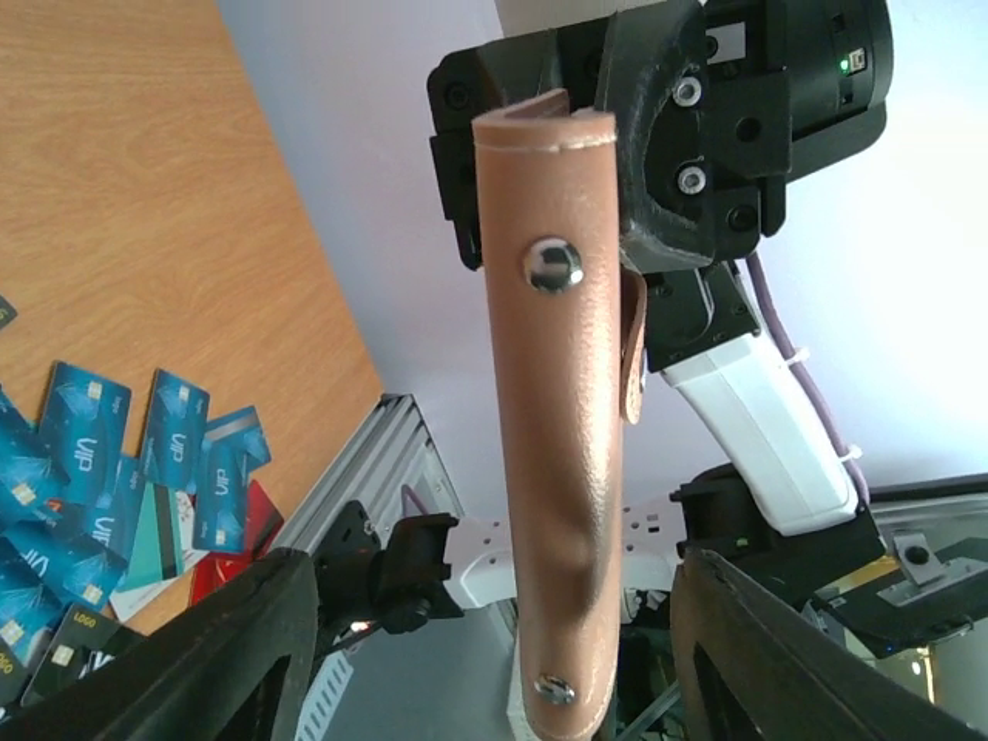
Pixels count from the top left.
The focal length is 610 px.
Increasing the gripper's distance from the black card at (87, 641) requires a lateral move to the right.
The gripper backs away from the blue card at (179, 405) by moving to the right.
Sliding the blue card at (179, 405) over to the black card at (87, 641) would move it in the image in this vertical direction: down.
